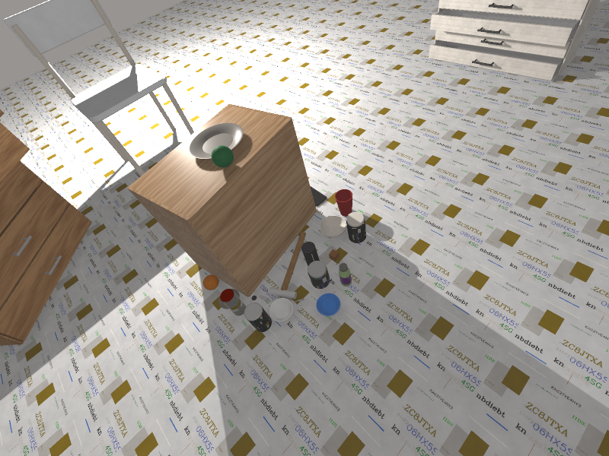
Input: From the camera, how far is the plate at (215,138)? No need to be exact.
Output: 108 cm
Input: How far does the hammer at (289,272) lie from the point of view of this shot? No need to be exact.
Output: 124 cm
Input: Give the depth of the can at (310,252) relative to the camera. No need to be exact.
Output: 115 cm
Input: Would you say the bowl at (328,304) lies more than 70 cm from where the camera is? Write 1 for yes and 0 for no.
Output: 1
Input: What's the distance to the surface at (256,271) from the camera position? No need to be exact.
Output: 121 cm
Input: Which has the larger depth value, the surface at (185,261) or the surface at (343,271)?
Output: The surface at (185,261)
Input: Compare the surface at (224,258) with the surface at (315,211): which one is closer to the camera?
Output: The surface at (224,258)
